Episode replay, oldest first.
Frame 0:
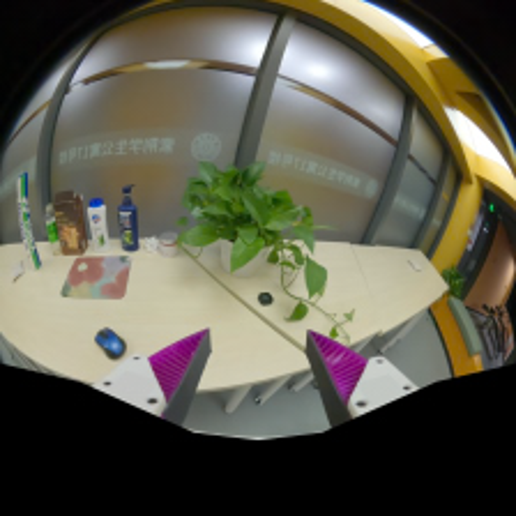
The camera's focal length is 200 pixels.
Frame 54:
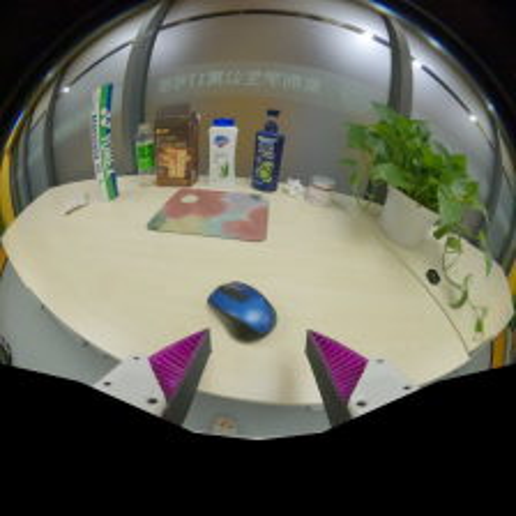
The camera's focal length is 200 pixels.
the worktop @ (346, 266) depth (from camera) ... 353 millimeters
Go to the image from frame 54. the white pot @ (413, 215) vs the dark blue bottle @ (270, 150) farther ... the dark blue bottle
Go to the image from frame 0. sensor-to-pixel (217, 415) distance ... 834 millimeters
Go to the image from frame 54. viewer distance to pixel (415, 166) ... 306 millimeters
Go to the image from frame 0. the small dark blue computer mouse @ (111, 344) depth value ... 315 millimeters
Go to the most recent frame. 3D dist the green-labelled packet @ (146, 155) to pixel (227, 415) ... 1062 millimeters
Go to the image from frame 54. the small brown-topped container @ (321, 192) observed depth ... 495 millimeters
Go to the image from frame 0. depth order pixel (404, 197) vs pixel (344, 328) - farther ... pixel (404, 197)
